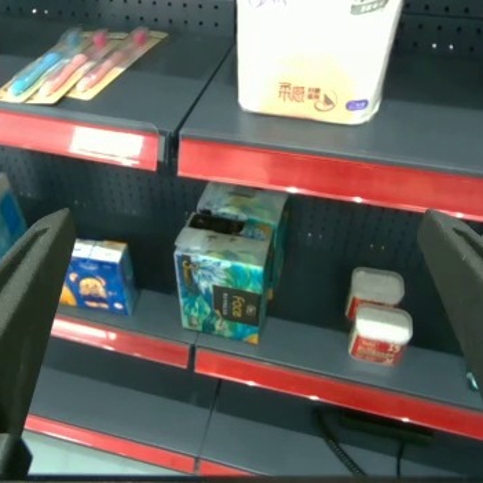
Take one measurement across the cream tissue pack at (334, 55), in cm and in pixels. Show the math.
Physical span: about 15.2 cm
Endpoints: (238, 55), (388, 55)
Span in the image = 388 - 238 = 150 px
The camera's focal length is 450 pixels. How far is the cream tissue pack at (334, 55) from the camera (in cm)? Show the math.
Distance = focal length * physical span / span in the image = 450 * 15.2 / 150 = 45.6 cm
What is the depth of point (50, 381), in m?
1.04
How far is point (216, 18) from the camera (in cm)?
66.2
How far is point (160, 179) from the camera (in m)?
0.83
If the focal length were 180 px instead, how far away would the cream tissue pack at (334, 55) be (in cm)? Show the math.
Distance = focal length * physical span / span in the image = 180 * 15.2 / 150 = 18.2 cm
